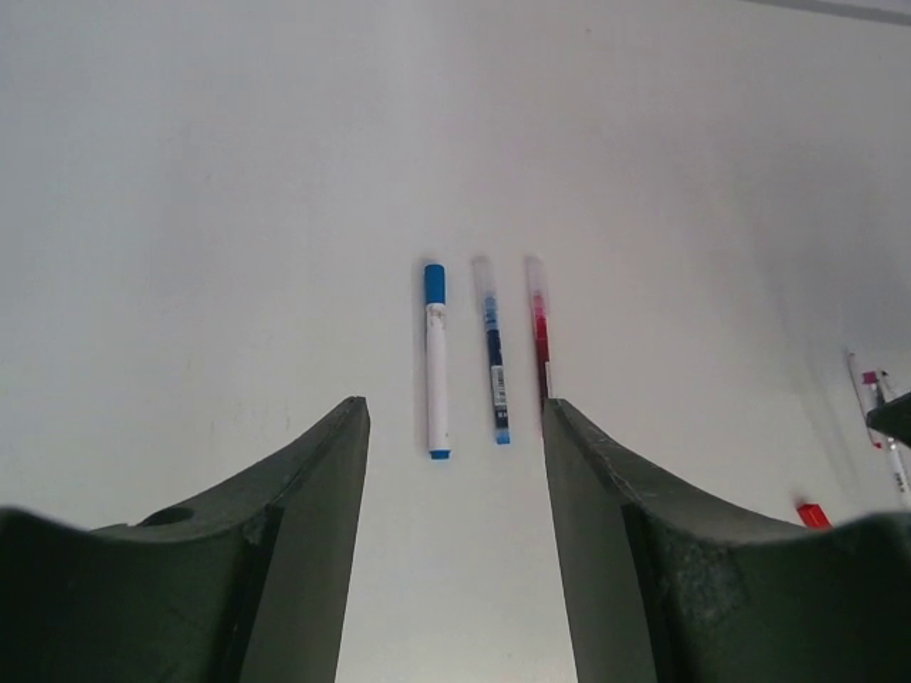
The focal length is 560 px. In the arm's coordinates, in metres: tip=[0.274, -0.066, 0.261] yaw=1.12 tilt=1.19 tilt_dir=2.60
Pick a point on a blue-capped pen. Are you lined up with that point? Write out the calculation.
Blue-capped pen: at (437, 363)
Going straight down, the gripper lands at: (383, 475)
Gap right in the picture: about 0.036 m
Gap up in the picture: about 0.079 m
Picture right, in the arm's axes = (cos(yaw), sin(yaw)) = (cos(1.12), sin(1.12)) = (0.436, 0.900)
Picture up, in the arm's axes = (-sin(yaw), cos(yaw)) = (-0.900, 0.436)
Move = gap right * picture right + gap up * picture up = 0.036 * (0.436, 0.900) + 0.079 * (-0.900, 0.436) = (-0.055, 0.067) m
New position = tip + move = (0.274, -0.066) + (-0.055, 0.067) = (0.219, 0.001) m
Length of the move = sqrt((-0.055)^2 + 0.067^2) = 0.087 m
Lined up (within 0.02 m)? 0.087 >= 0.02, so no
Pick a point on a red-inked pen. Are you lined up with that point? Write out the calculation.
Red-inked pen: at (540, 323)
Going straight down, the gripper lands at: (383, 475)
Gap right in the picture: about 0.118 m
Gap up in the picture: about 0.116 m
Picture right, in the arm's axes = (cos(yaw), sin(yaw)) = (cos(1.12), sin(1.12)) = (0.436, 0.900)
Picture up, in the arm's axes = (-sin(yaw), cos(yaw)) = (-0.900, 0.436)
Move = gap right * picture right + gap up * picture up = 0.118 * (0.436, 0.900) + 0.116 * (-0.900, 0.436) = (-0.053, 0.157) m
New position = tip + move = (0.274, -0.066) + (-0.053, 0.157) = (0.221, 0.091) m
Length of the move = sqrt((-0.053)^2 + 0.157^2) = 0.166 m
Lined up (within 0.02 m)? 0.166 >= 0.02, so no
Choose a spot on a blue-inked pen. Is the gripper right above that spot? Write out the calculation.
Blue-inked pen: at (494, 356)
Going straight down, the gripper lands at: (383, 475)
Gap right in the picture: about 0.080 m
Gap up in the picture: about 0.087 m
Picture right, in the arm's axes = (cos(yaw), sin(yaw)) = (cos(1.12), sin(1.12)) = (0.436, 0.900)
Picture up, in the arm's axes = (-sin(yaw), cos(yaw)) = (-0.900, 0.436)
Move = gap right * picture right + gap up * picture up = 0.080 * (0.436, 0.900) + 0.087 * (-0.900, 0.436) = (-0.043, 0.110) m
New position = tip + move = (0.274, -0.066) + (-0.043, 0.110) = (0.231, 0.044) m
Length of the move = sqrt((-0.043)^2 + 0.110^2) = 0.118 m
Lined up (within 0.02 m)? 0.118 >= 0.02, so no
